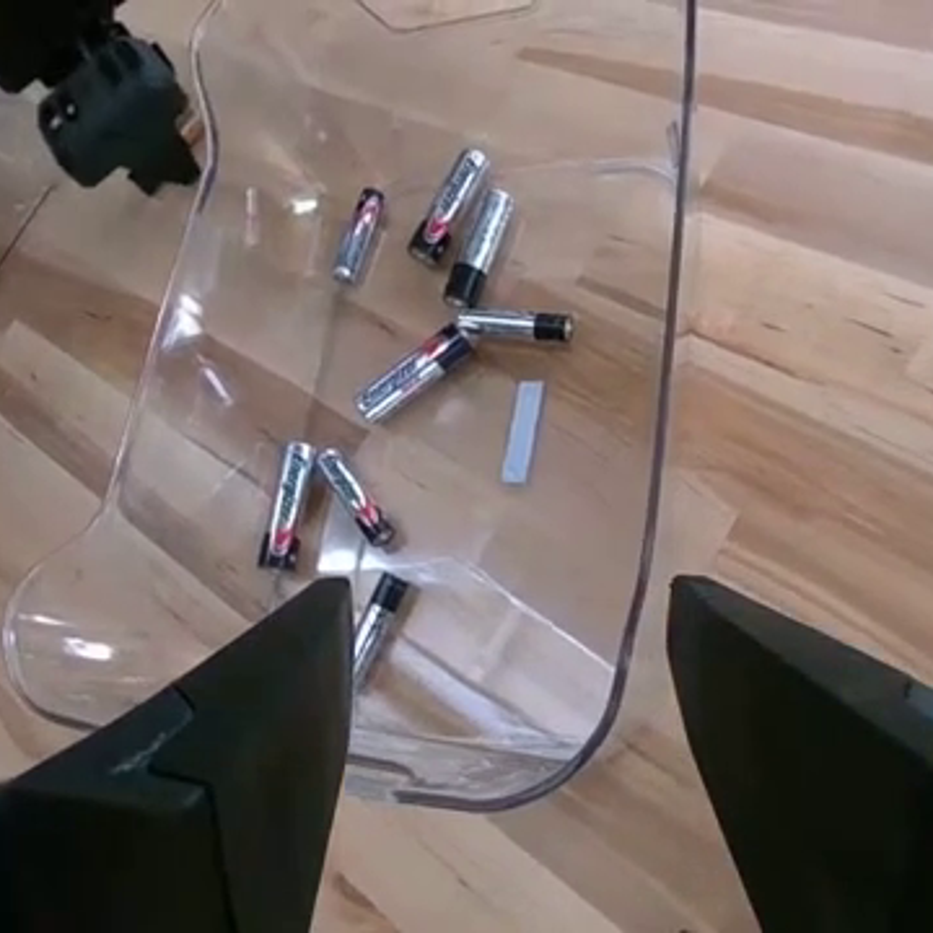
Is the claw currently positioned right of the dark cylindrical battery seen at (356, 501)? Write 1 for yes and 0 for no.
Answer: 1
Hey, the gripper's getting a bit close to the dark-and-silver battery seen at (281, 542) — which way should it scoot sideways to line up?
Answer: left
